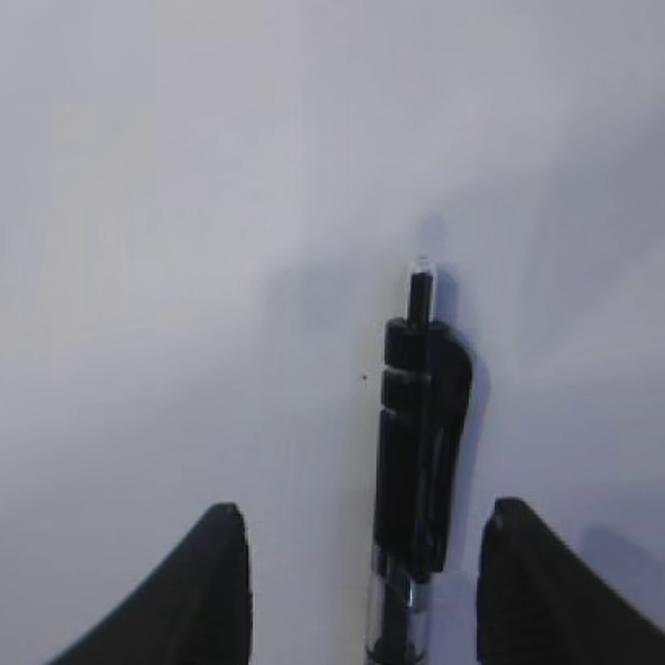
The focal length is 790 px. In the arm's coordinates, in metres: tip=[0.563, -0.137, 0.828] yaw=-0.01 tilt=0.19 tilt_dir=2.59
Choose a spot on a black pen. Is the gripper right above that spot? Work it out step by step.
Black pen: pixel (414, 487)
Where the gripper would land: (378, 452)
Error right in the image ≈ 0.007 m
Error up in the image ≈ -0.006 m
Image right, in the arm's axes = (cos(yaw), sin(yaw)) = (cos(-0.01), sin(-0.01)) = (1.000, -0.010)
Image up, in the arm's axes = (-sin(yaw), cos(yaw)) = (0.010, 1.000)
Move = error right × image right + error up × image up = 0.007 × (1.000, -0.010) + (-0.006) × (0.010, 1.000) = (0.007, -0.006) m
New position = tip + move = (0.563, -0.137) + (0.007, -0.006) = (0.570, -0.143) m
Distance to move = √(0.007² + (-0.006)²) = 0.009 m
Lined up (within 0.02 m)? 0.009 < 0.02, so yes
